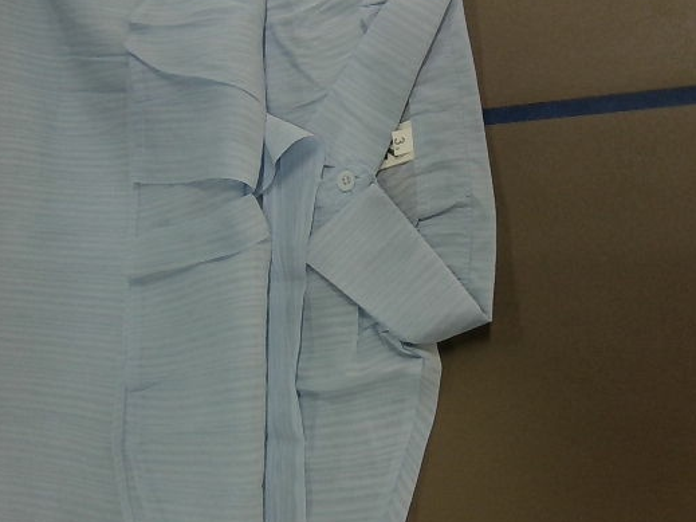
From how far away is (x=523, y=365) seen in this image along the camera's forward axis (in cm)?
31.5

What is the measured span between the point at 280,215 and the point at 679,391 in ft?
0.753

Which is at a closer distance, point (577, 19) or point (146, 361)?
point (577, 19)

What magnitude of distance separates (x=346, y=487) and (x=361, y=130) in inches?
8.04

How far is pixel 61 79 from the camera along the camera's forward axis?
0.470 metres

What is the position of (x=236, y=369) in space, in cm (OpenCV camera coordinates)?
(-6.6, 6.4, 36.5)

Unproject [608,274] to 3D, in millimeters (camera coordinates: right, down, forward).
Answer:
(129, 7, 310)

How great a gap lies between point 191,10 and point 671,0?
0.305 metres

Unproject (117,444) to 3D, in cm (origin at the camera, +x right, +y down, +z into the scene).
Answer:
(-14.5, 11.5, 38.6)

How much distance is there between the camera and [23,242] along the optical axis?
452mm

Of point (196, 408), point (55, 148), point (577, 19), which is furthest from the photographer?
point (55, 148)

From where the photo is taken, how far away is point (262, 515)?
0.344m

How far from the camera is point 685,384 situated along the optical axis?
11.33 inches

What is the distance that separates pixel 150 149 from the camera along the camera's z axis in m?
0.425

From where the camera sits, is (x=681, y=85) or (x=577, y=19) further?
(x=577, y=19)

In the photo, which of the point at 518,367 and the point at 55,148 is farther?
the point at 55,148

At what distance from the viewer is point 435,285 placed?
332mm

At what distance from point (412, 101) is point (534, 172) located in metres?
0.084

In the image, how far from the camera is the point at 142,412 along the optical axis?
0.385 metres

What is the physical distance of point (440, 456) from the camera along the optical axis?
0.321 meters

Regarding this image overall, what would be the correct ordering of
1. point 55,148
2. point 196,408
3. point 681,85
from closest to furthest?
point 681,85 < point 196,408 < point 55,148

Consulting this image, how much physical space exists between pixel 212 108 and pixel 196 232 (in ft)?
0.273

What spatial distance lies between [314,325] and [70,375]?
0.594 ft
